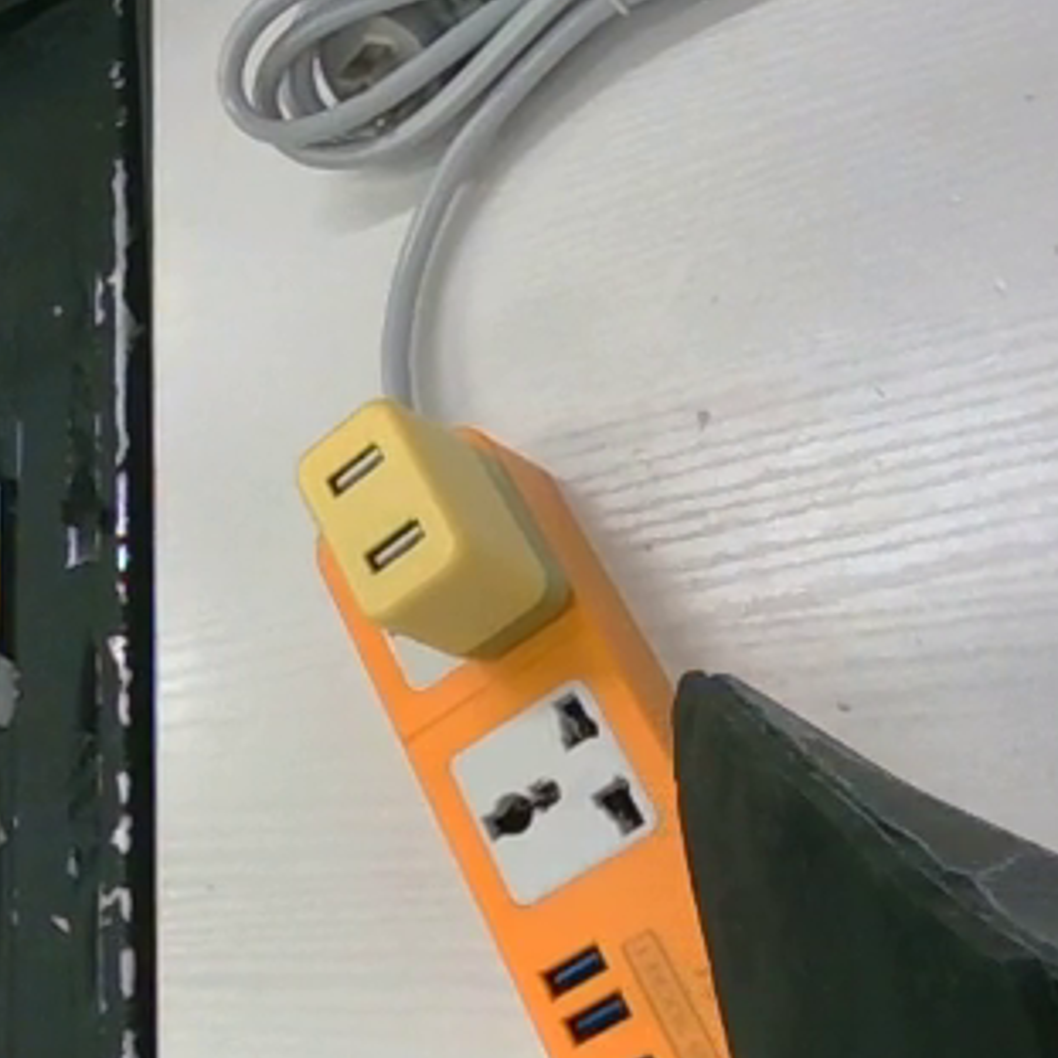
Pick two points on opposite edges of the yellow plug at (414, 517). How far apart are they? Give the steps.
True size ≈ 5.4 cm
Edges: (349, 420), (502, 649)
Size in the image = √((502 - 349)² + (649 - 420)²) = 275 px
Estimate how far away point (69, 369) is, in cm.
42.6
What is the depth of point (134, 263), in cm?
42.5
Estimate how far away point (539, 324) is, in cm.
34.8
